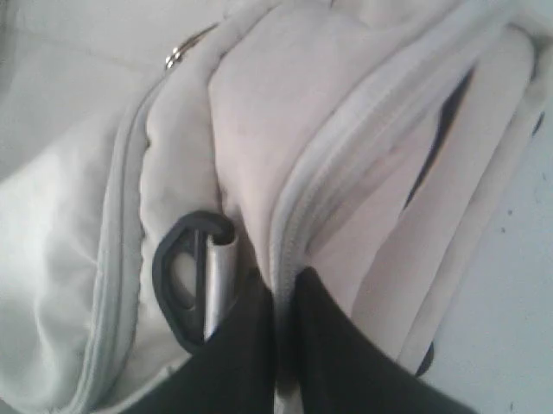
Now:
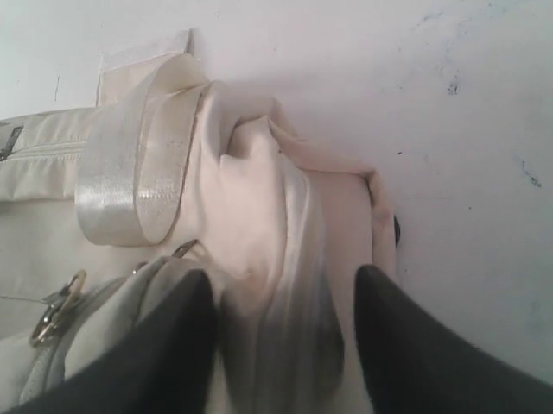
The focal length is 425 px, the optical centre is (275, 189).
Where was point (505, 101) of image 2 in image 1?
out of view
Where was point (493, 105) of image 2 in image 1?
out of view
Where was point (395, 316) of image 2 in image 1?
on the gripper
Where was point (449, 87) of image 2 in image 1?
out of view
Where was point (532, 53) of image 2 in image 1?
out of view
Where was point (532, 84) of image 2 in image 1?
out of view
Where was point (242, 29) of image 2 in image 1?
out of view
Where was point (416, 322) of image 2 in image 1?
on the gripper
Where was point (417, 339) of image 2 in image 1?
on the gripper
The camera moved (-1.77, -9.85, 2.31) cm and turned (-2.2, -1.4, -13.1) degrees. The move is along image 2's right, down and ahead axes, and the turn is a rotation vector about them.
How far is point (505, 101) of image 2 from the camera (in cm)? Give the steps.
Match in image 1: out of view, so can't triangulate
Estimated depth ≈ 24.8 cm
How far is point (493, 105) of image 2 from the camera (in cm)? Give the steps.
Match in image 1: out of view, so can't triangulate
Estimated depth ≈ 25.1 cm
